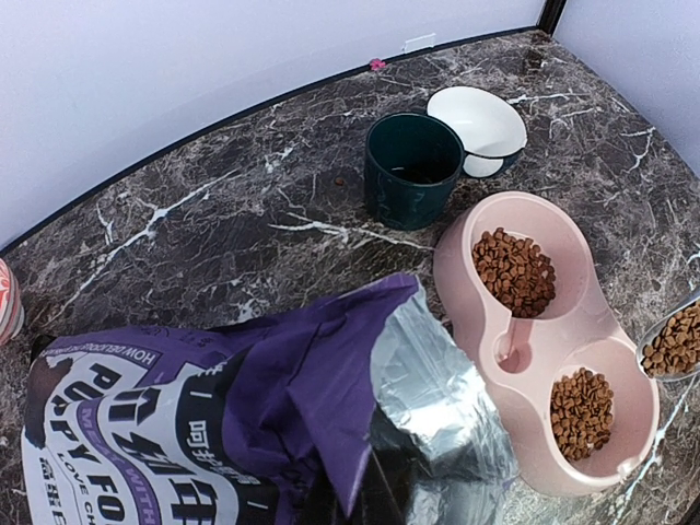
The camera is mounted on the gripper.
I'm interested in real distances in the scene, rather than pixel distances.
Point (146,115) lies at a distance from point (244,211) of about 18.6 cm.
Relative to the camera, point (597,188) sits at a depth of 40.1 cm.
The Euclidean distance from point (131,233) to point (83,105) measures 16.2 cm.
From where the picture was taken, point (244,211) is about 38.4 cm away.
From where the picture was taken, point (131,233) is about 37.5 cm away.
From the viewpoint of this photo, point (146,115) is 39.2 cm away.
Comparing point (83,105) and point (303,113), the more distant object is point (303,113).
